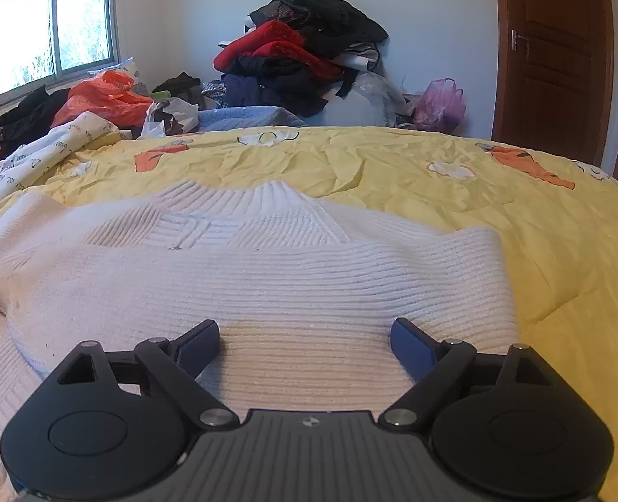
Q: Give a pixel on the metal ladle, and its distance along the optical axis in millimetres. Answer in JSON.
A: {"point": null, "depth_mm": null}
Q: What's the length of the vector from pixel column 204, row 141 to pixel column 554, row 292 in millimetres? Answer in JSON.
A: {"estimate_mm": 475}
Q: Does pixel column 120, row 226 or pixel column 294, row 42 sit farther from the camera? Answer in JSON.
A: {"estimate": "pixel column 294, row 42"}
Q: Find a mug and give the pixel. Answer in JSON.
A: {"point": null}
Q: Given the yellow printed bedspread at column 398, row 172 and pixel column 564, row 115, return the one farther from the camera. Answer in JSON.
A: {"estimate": "pixel column 564, row 115"}
